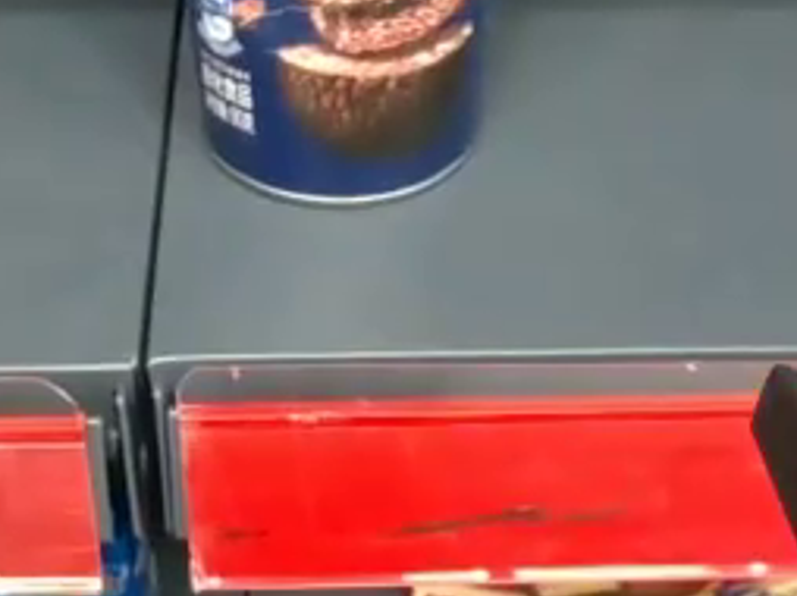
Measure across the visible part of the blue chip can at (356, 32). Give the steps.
Physical size ≈ 6.2 cm
Edges: (196, 32), (478, 32)
Size in pixels = 478 − 196 = 282 px
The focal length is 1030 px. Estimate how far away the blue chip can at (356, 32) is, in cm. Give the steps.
Depth = focal length × physical size ÷ size in pixels = 1030 × 6.2 ÷ 282 = 22.6 cm
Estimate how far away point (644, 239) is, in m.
0.24
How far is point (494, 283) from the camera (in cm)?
22.9
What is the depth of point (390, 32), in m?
0.21
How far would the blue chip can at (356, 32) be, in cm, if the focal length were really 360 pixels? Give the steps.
Depth = focal length × physical size ÷ size in pixels = 360 × 6.2 ÷ 282 = 7.9 cm
